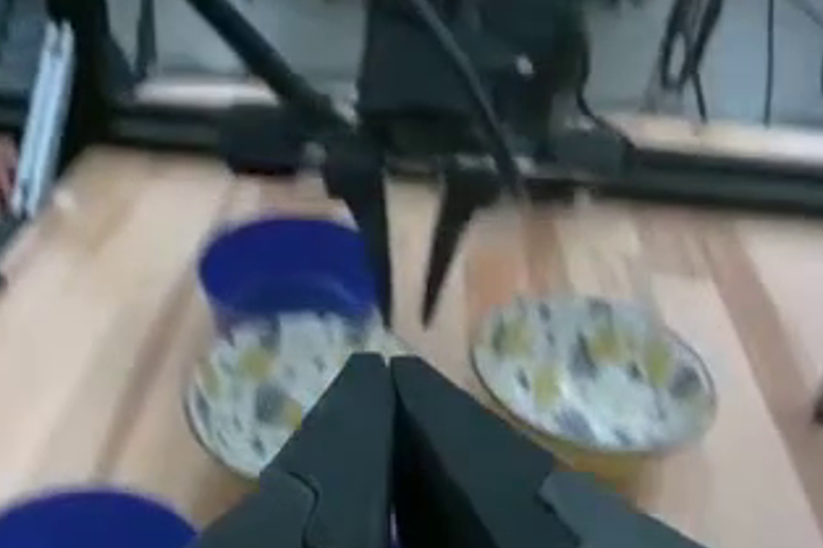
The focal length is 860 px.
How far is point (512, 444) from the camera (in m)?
0.079
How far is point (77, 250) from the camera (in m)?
0.596
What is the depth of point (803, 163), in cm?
71.1
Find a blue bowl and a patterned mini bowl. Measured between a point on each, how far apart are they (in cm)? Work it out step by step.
Blue bowl: pixel (281, 266), depth ≈ 55.0 cm
Patterned mini bowl: pixel (591, 371), depth ≈ 47.9 cm
Difference in the image plane ≈ 18.4 cm
Depth difference = 55.0 - 47.9 = 7.1 cm
Straight-line distance = √(difference in the image plane² + depth difference²) = √(18.4² + 7.1²) = 19.7 cm
